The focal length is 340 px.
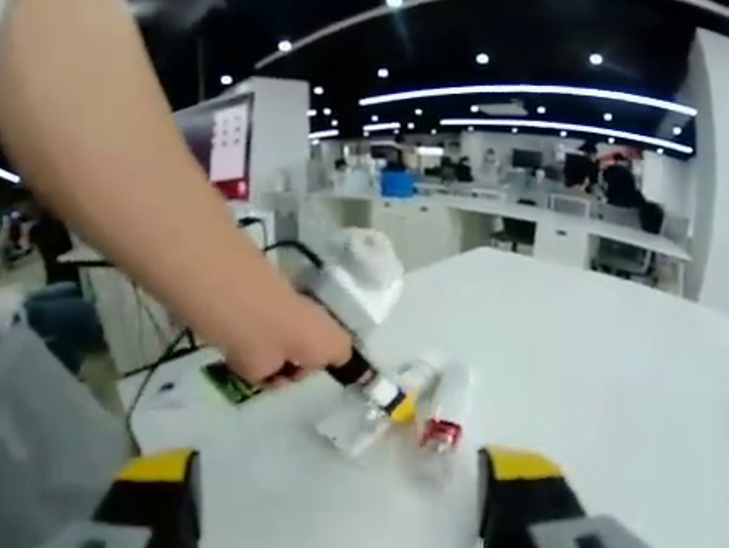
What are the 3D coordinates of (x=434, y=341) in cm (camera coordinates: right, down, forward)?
(10.8, 10.3, 50.8)

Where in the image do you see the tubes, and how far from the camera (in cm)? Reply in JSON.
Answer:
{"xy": [437, 411], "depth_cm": 30.0}

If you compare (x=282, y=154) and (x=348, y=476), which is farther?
(x=282, y=154)

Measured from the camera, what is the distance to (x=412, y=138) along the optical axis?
5.456m

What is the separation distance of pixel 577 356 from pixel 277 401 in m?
0.451

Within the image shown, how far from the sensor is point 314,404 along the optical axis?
1.190 ft

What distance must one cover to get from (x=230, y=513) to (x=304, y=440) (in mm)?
111

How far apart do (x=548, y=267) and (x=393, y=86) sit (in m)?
5.105

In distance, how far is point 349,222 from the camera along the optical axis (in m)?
3.962

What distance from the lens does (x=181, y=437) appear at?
292 millimetres

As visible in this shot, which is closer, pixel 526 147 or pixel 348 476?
pixel 348 476

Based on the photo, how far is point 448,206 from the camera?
8.833ft

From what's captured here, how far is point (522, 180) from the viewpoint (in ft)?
15.939

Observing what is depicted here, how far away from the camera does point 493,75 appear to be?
4.094 meters

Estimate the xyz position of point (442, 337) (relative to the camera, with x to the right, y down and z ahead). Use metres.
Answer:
(0.125, 0.099, 0.526)

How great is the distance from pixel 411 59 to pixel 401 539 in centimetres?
497.5

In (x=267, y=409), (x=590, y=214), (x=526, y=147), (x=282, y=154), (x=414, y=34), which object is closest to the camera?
(x=267, y=409)

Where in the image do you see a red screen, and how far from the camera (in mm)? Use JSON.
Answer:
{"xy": [219, 152], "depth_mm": 580}

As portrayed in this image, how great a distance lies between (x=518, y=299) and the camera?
683mm
